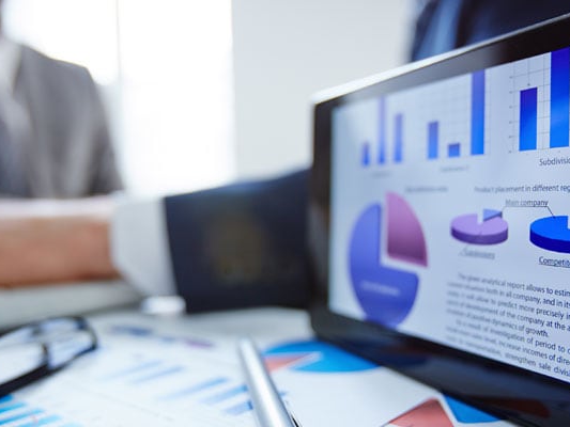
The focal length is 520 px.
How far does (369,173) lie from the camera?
12.7 inches

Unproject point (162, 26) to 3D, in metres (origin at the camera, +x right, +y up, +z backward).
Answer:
(-0.55, 0.84, -2.26)

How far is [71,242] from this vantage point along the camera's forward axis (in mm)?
518

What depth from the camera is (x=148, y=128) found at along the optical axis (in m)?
2.42

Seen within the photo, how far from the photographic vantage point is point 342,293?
35 centimetres

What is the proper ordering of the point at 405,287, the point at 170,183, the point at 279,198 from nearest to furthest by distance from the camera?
the point at 405,287 < the point at 279,198 < the point at 170,183

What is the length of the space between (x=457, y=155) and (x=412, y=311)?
0.29 ft

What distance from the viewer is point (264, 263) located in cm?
45

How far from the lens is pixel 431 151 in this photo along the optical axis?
0.93 ft

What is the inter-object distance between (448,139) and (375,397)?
137 mm

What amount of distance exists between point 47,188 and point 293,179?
3.18ft

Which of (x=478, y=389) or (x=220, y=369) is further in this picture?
(x=220, y=369)

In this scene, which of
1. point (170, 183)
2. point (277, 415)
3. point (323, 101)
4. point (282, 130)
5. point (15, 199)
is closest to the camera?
point (277, 415)

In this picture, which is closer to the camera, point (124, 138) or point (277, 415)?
point (277, 415)

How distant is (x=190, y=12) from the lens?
203 centimetres

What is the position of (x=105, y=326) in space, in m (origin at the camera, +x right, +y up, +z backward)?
(-0.16, -0.10, -0.44)

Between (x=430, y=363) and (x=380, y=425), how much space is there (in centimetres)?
6

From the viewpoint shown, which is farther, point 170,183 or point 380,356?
point 170,183

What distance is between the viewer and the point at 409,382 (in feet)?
0.97

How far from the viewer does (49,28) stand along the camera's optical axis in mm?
2319

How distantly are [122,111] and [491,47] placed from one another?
7.91ft

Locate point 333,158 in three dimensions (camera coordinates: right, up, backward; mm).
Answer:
(31, 37, -351)

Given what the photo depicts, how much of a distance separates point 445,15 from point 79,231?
1.33ft
